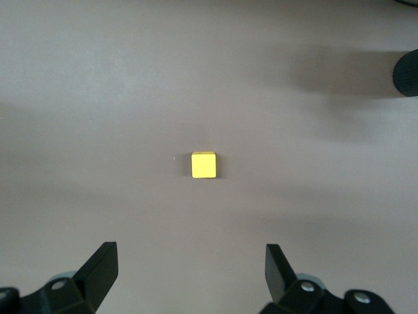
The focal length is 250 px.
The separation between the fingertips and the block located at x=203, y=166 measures 0.368 meters.
